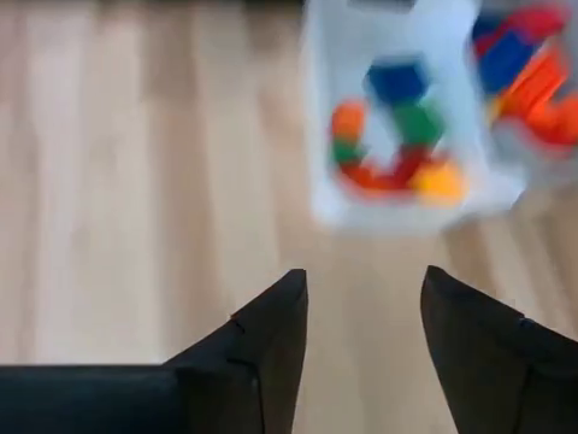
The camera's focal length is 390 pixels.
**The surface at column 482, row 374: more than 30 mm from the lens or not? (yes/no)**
Yes.

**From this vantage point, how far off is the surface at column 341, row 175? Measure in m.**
The camera is 0.289 m from the surface at column 341, row 175.

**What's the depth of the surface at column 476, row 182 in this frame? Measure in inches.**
It's 11.4 in away.

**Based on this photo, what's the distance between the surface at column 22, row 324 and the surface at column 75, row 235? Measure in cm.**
I get 6.0 cm.

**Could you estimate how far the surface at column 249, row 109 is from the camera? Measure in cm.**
Somewhere near 32.6 cm.

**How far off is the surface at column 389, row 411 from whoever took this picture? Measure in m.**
Somewhere near 0.263 m.

